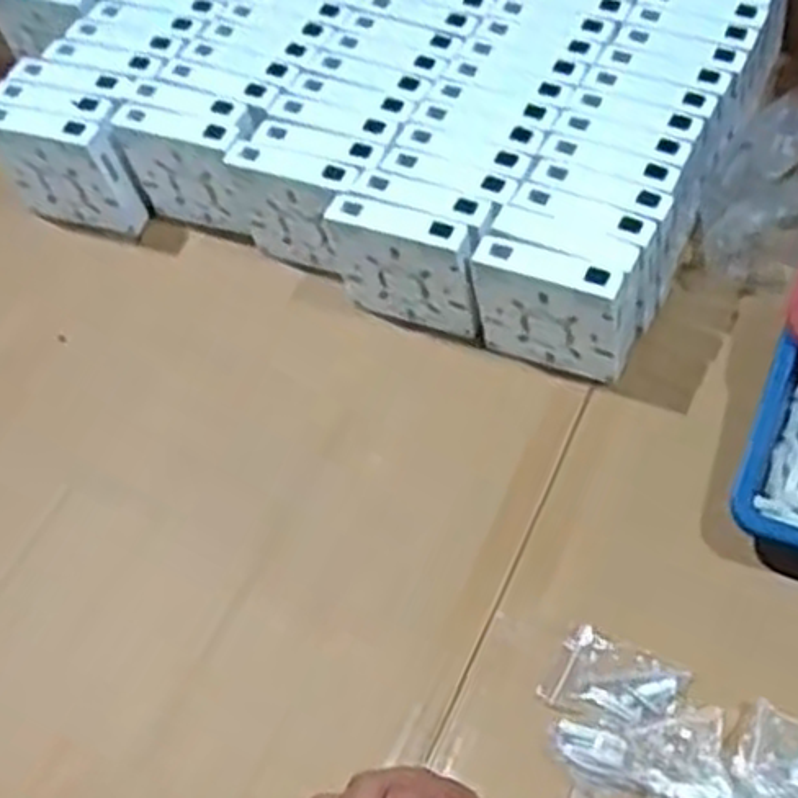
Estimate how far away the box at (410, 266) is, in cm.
65.4
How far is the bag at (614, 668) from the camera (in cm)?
54.0
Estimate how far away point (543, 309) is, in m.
0.608
